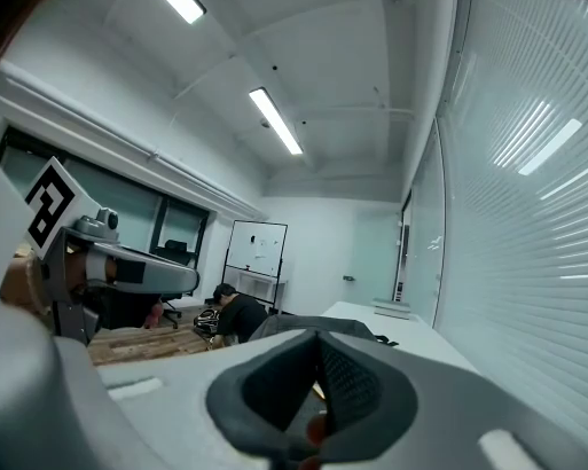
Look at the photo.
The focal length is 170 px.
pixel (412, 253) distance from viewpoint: 1588 millimeters
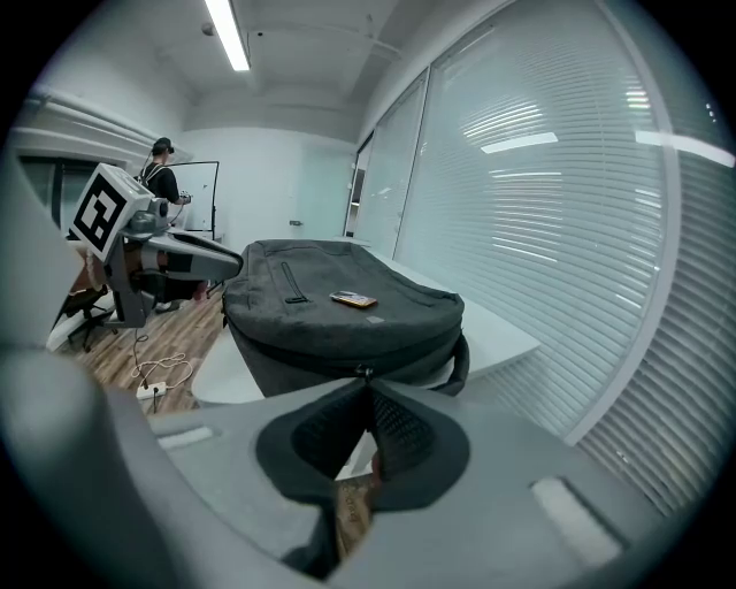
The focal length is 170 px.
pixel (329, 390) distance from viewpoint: 90 millimeters
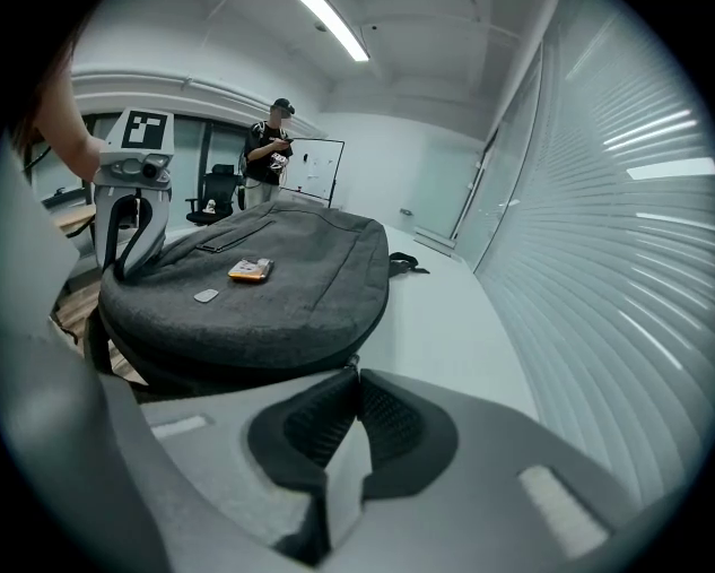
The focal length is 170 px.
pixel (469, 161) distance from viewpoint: 1944 millimeters
